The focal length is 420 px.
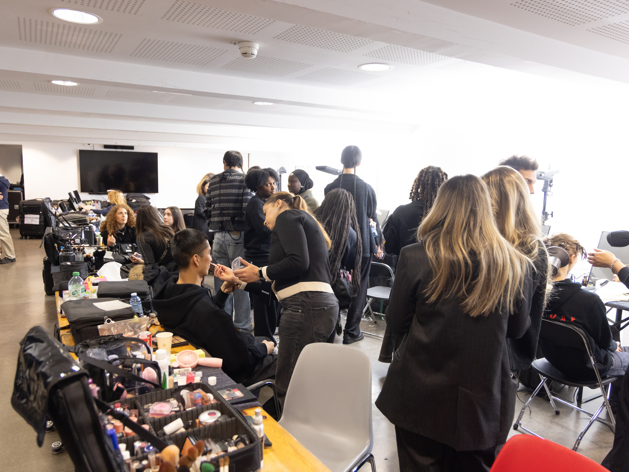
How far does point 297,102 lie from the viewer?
482cm

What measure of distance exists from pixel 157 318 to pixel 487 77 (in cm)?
385

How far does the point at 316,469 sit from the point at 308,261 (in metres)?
1.11

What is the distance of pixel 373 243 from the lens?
13.2 ft

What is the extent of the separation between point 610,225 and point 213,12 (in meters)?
4.56

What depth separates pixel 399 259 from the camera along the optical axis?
1.58 m

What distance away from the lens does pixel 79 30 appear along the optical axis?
2.95 metres

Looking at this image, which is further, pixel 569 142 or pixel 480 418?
pixel 569 142

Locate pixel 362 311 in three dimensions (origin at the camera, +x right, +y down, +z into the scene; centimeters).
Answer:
(46, 73, 411)

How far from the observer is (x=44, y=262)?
17.7 ft

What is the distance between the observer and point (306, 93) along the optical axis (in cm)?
481

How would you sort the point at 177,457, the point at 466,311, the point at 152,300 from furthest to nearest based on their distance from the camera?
1. the point at 152,300
2. the point at 466,311
3. the point at 177,457

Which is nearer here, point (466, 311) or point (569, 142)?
point (466, 311)

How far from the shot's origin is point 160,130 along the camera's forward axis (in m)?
8.10

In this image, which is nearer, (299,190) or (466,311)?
(466,311)

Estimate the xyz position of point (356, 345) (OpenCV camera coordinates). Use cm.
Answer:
(40, 103, 400)

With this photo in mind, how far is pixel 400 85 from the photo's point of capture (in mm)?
4702

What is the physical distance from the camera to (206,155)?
581 inches

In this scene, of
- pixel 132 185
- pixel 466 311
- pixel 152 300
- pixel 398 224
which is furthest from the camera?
pixel 132 185

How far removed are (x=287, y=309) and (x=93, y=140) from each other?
34.0 feet

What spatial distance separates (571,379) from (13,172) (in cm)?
1893

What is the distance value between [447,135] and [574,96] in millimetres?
1731

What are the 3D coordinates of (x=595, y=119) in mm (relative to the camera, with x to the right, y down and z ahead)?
(3112, -1291, 4751)
